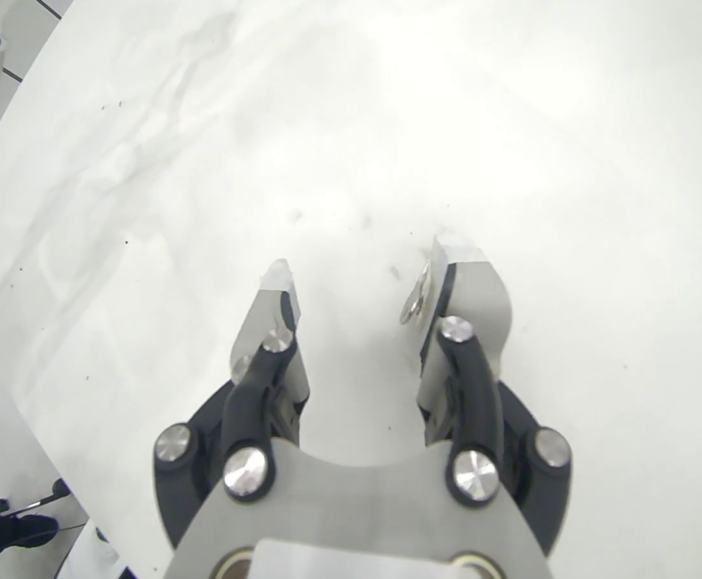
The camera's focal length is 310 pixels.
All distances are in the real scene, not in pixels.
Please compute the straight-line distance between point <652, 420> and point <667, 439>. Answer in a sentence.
The estimated distance from point <667, 439> to point <652, 420> is 0.9 centimetres.

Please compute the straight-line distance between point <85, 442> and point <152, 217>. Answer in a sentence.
The estimated distance from point <152, 217> to point <85, 442> is 15.7 centimetres.

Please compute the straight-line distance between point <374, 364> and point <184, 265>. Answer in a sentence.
The estimated distance from point <184, 265> to point <374, 364> is 13.1 centimetres.

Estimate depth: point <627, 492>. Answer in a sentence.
The estimated depth of point <627, 492> from the camera is 11.3 centimetres.

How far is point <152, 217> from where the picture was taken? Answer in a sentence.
The image puts point <152, 217> at a depth of 20.3 centimetres.

